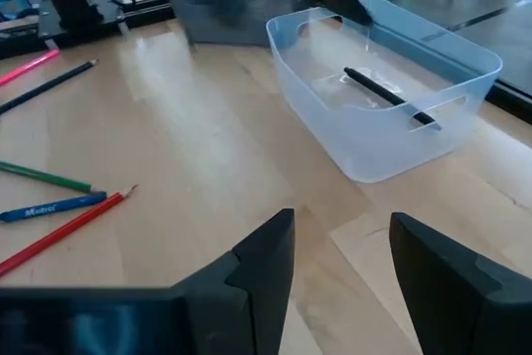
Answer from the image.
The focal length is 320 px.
Operator: To push the green stick seen at (x=76, y=185) off the farther of the photo's left and right edges, which side of it do I poke, left or right?
Robot: Left
Operator: With sorted(objs, key=lambda o: o.x), would the blue crayon seen at (x=58, y=206) appear before or after a detection at the image's centre column?
Robot: Before
Operator: If the gripper was sweeping leftward in the camera view to line up with the blue crayon seen at (x=58, y=206) and stopped now, which describes its error, overshot or stopped short?
Robot: Stopped short
Operator: Splitting the image down the middle, would the left piece hold more or less of the green stick seen at (x=76, y=185) than the right piece?
Robot: More
